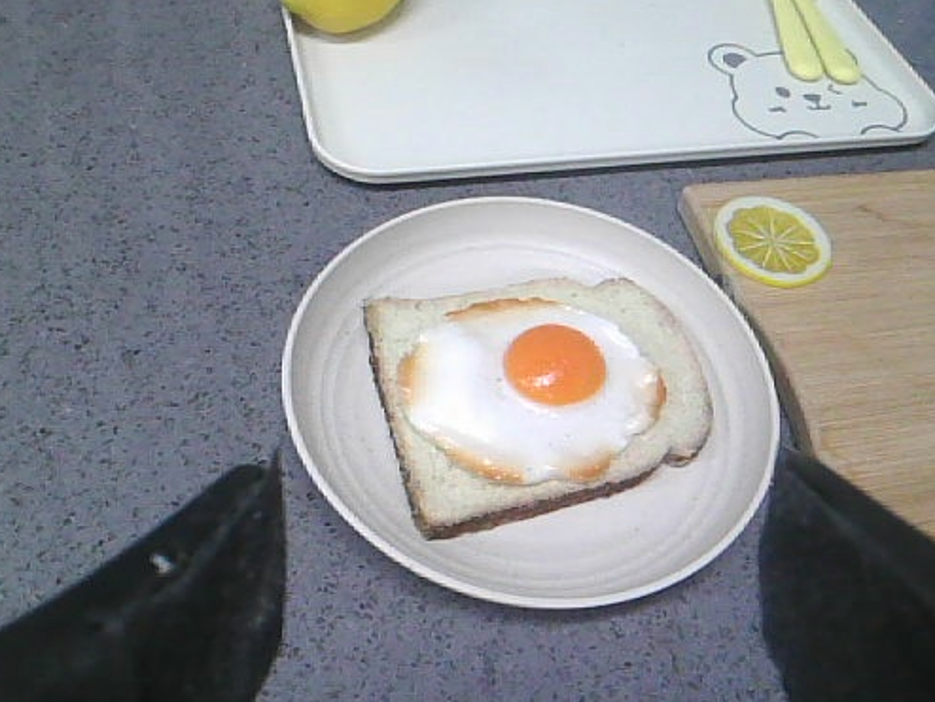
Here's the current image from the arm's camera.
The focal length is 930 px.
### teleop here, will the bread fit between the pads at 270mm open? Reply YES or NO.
YES.

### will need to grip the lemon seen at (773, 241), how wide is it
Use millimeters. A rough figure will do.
60

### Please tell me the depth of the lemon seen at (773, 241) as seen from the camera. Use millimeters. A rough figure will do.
462

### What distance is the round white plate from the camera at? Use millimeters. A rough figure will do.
351

